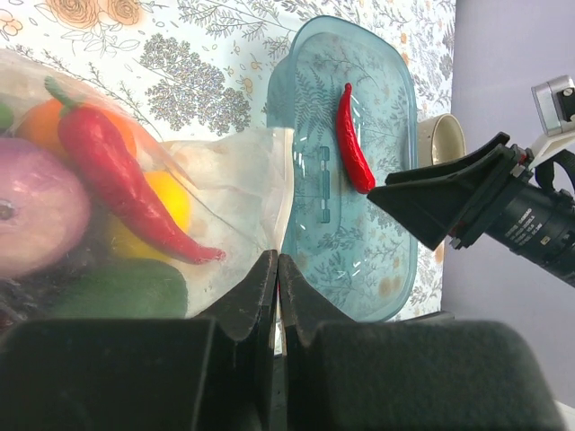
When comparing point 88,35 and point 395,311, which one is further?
point 395,311

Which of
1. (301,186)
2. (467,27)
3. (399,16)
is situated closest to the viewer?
(301,186)

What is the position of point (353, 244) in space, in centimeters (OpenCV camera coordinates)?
(11.2, 4.0, 54.1)

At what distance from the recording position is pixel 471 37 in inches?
31.15

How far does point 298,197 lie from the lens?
18.13 inches

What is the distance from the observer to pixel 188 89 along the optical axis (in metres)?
0.35

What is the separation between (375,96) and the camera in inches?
22.44

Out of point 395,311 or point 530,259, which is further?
point 395,311

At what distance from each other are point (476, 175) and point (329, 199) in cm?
23.9

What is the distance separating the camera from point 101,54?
29.8 cm

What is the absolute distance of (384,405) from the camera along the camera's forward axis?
30 millimetres

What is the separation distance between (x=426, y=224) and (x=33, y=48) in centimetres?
34.9

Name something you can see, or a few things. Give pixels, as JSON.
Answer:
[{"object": "bag", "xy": [238, 180]}]

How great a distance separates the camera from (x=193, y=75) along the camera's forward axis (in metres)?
0.36

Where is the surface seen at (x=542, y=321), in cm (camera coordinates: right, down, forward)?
(50.4, 19.7, 66.9)

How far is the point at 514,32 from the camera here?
0.73 meters

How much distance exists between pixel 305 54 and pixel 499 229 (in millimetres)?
320

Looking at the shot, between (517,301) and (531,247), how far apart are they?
0.51m
